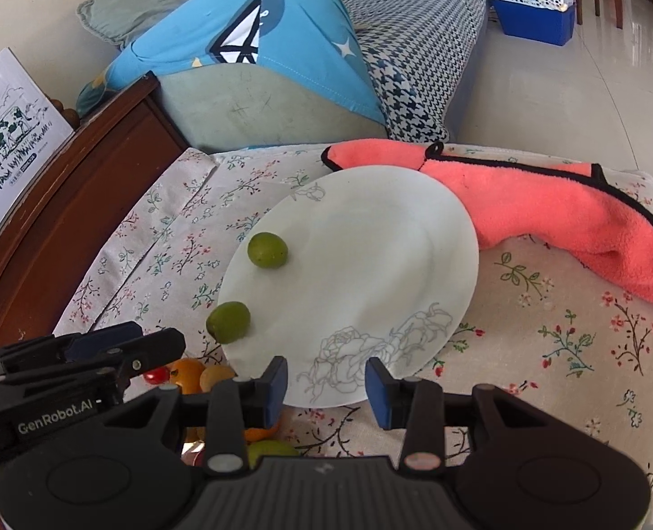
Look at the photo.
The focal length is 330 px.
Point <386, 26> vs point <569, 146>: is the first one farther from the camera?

no

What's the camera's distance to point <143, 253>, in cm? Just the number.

39.7

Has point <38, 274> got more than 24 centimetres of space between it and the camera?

yes

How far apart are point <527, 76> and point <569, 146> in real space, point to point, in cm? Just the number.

46.0

